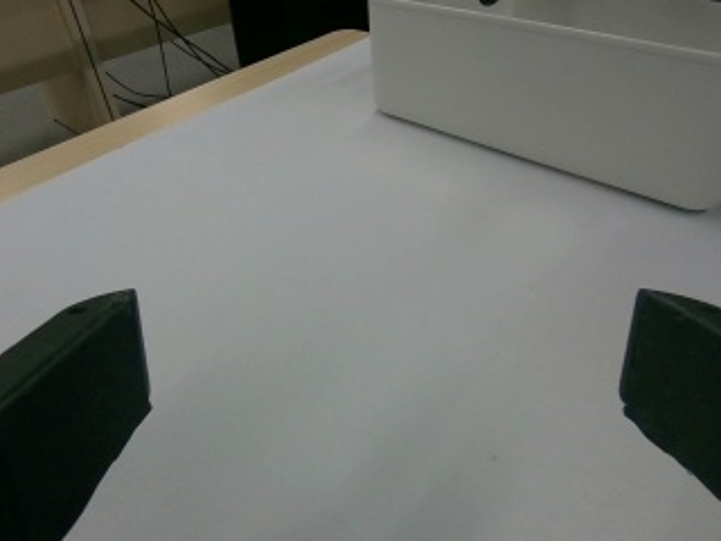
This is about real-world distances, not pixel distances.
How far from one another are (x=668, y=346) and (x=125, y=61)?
210.8 centimetres

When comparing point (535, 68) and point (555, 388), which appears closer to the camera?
point (555, 388)

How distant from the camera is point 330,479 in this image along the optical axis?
19.1 centimetres

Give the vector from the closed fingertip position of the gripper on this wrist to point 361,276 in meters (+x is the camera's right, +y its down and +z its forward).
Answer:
(-0.005, -0.004, 0.165)

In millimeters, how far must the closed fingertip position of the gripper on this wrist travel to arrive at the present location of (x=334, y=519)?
109

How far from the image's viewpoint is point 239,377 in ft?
0.743

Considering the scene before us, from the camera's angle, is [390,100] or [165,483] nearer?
[165,483]

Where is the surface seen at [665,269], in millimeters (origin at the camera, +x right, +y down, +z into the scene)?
(175, -1, 284)

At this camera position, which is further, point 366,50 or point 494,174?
point 366,50

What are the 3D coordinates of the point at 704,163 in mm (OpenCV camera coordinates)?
(203, -63, 293)

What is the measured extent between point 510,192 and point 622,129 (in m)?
0.077

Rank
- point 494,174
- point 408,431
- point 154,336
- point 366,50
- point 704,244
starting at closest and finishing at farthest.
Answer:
point 408,431 → point 154,336 → point 704,244 → point 494,174 → point 366,50

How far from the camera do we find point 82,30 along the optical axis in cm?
142.4

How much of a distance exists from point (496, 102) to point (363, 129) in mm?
113

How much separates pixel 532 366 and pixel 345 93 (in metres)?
0.334

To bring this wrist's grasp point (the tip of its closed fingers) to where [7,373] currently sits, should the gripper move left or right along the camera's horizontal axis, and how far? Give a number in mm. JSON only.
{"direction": "left", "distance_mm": 50}

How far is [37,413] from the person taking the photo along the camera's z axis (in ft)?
0.192

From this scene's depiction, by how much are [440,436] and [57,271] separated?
234 mm

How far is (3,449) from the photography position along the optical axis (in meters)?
0.053

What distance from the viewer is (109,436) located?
73mm

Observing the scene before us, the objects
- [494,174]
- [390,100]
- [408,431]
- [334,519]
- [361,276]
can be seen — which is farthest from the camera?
[390,100]

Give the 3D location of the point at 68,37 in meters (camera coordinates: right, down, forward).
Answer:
(-0.867, -0.694, 1.415)

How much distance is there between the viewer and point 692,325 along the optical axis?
3.05 inches

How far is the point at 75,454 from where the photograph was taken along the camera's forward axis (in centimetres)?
6.5

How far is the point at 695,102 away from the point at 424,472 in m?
0.253

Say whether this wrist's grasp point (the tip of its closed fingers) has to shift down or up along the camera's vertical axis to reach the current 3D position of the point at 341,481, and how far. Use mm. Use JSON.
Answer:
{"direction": "down", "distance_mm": 75}

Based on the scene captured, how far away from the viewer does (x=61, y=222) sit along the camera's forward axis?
31.6cm
